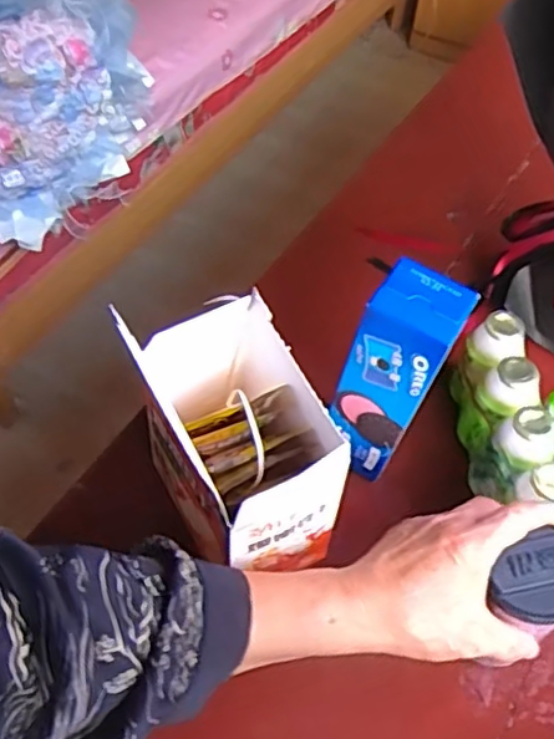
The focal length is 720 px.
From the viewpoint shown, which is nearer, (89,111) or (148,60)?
(89,111)

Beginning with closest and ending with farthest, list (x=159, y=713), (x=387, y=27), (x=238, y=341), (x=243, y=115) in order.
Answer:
1. (x=159, y=713)
2. (x=238, y=341)
3. (x=243, y=115)
4. (x=387, y=27)

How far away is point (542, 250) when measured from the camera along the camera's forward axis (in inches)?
24.40

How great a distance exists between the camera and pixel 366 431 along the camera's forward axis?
1.707 ft

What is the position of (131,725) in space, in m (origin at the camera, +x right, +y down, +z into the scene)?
(-0.072, 0.175, 0.355)

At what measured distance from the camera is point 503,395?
536 mm

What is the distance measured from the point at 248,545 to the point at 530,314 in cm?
37.7

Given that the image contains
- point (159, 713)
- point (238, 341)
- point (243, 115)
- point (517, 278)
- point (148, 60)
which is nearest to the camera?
point (159, 713)

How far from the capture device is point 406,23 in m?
2.602

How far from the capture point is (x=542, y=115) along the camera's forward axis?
50.5cm

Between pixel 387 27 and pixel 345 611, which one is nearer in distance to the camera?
pixel 345 611

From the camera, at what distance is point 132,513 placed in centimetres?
57.5

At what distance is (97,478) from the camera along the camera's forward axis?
0.568 meters

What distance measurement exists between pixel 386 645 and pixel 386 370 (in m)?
0.163

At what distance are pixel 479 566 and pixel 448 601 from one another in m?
0.028

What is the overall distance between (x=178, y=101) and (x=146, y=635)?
1.454 m

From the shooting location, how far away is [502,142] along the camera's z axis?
834mm

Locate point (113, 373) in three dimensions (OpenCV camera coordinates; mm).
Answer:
(-412, 10, 1801)

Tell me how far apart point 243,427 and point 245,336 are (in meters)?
0.071

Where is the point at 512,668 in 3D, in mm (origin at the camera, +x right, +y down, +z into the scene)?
(157, 200, 495)

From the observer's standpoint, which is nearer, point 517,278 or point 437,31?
point 517,278

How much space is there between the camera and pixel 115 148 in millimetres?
1431

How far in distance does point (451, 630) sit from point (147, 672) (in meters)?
0.166
